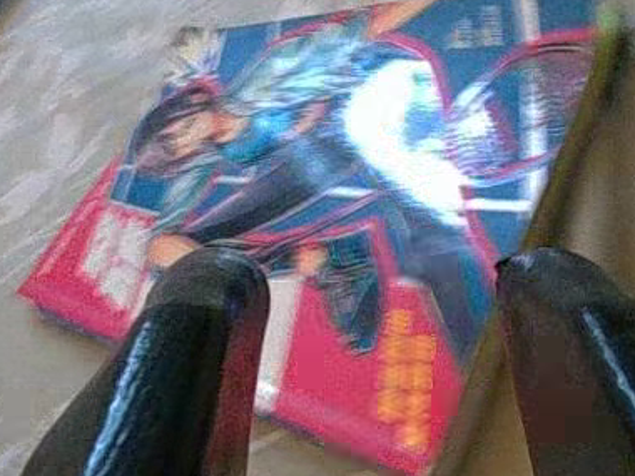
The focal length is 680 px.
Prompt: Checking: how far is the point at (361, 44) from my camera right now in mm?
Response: about 248 mm

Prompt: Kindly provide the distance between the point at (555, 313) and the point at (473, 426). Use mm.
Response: about 88 mm

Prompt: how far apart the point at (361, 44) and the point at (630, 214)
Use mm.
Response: about 123 mm

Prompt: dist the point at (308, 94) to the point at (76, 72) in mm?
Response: about 228 mm

